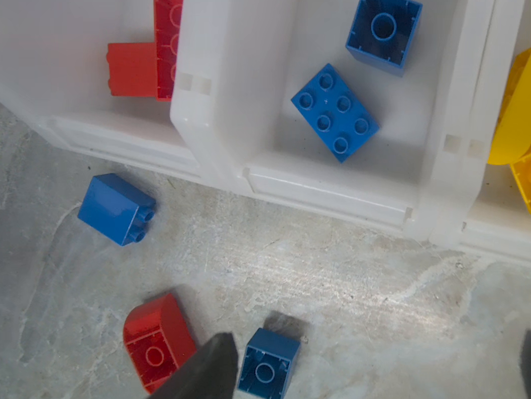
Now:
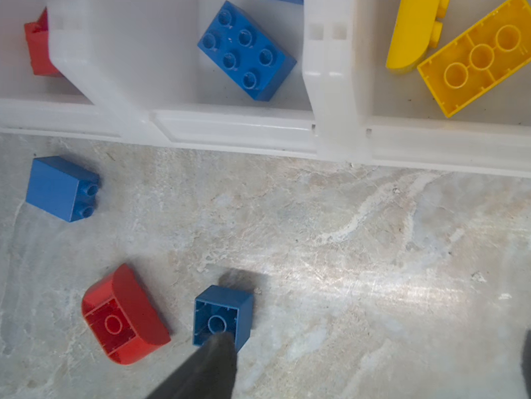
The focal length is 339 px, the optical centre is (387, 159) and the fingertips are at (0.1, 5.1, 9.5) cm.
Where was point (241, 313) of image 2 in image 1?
[291, 365]
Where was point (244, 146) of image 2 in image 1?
[327, 209]
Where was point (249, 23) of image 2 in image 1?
[347, 89]
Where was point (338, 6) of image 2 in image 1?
[479, 125]
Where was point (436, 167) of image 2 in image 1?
[515, 261]
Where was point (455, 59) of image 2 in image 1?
out of view
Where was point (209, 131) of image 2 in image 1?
[298, 193]
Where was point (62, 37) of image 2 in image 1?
[187, 97]
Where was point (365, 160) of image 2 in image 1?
[450, 245]
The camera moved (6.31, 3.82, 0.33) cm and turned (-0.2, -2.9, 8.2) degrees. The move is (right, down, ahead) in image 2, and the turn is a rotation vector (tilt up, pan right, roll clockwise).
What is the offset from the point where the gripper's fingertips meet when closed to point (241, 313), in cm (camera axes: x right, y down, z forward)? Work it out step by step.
Match in image 1: (291, 365)
Lens distortion: small
With the camera's turn undone = (291, 365) rotated by (0.2, 2.9, -8.2) degrees = (339, 371)
Parallax in x = 339 - 241 = 98 px
Pixels from centre = 339 - 387 = -48 px
Depth = (focal length * move right - pixels from centre * move ahead) / parallax = (339 * 6.31 - (-48) * 0.33) / 98 = (2139.09 - (-15.84)) / 98 = 2154.93 / 98 = 22.0 cm
Right of the camera: about -9.4 cm
Down from the camera: about 9.4 cm
From the fingertips = (right, down, depth) - fingertips = (-9.4, 9.4, 22.0) - (0.1, 5.1, 9.5) = (-9.5, 4.3, 12.5) cm
If I closed now, would that point be between the fingertips? no
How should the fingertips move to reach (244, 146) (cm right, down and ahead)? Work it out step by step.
Match in image 1: (327, 209)
Lens distortion: small
With the camera's turn undone = (327, 209) rotated by (0.2, 2.9, -8.2) degrees = (352, 214)
Parallax in x = 352 - 244 = 108 px
Pixels from centre = 352 - 387 = -35 px
Depth = (focal length * move right - pixels from centre * move ahead) / parallax = (339 * 6.31 - (-35) * 0.33) / 108 = (2139.09 - (-11.55)) / 108 = 2150.64 / 108 = 19.9 cm
Right of the camera = (x - centre x) * depth / focal length = (244 - 387) * 19.9 / 339 = -8.4 cm
Down from the camera = (y - centre y) * depth / focal length = (146 - 159) * 19.9 / 339 = -0.8 cm
From the fingertips = (right, down, depth) - fingertips = (-8.4, -0.8, 19.9) - (0.1, 5.1, 9.5) = (-8.5, -5.9, 10.4) cm
If I closed now, would that point be between the fingertips? no
